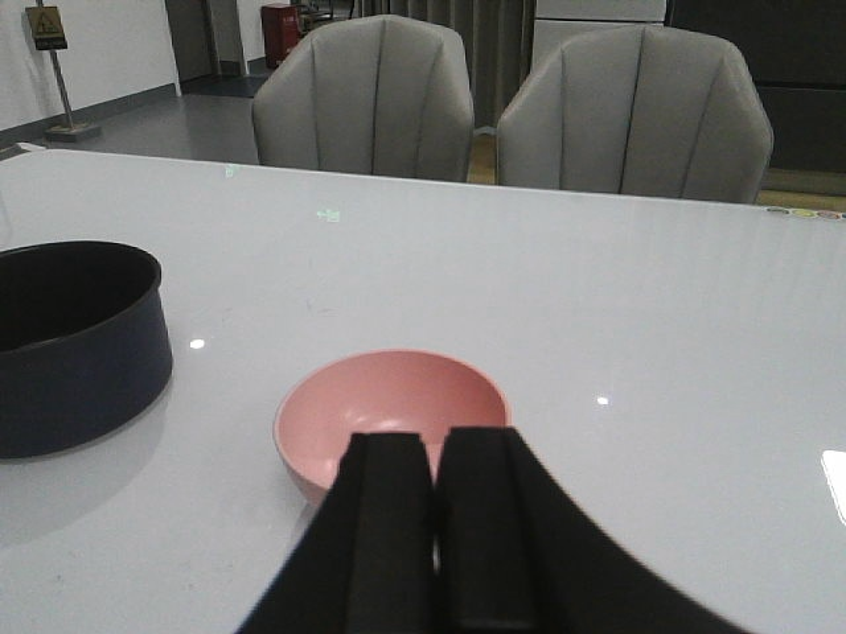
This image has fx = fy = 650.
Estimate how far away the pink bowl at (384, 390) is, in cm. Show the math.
Actual size ~ 13.7 cm
Edge pixels: (276, 445), (496, 388)
Size in the image = sqrt((496 - 276)**2 + (445 - 388)**2) = 227 px
Depth = focal length * actual size / size in the image = 650 * 13.7 / 227 = 39.2 cm
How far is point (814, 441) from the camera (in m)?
0.44
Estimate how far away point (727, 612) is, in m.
0.33
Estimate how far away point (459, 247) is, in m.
0.72
